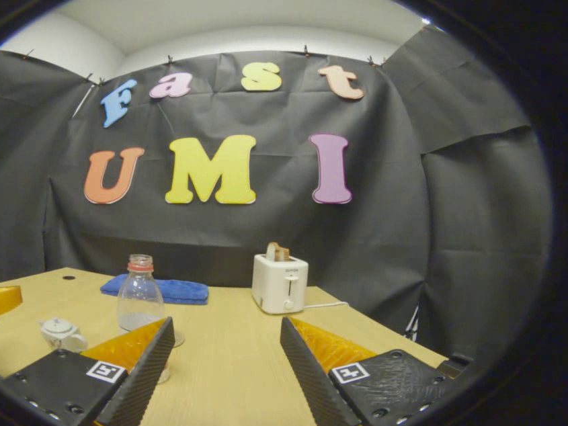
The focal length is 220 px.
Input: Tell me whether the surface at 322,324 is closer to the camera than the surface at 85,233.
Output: yes
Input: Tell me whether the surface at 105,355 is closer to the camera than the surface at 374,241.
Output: yes
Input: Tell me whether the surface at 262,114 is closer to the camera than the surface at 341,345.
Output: no
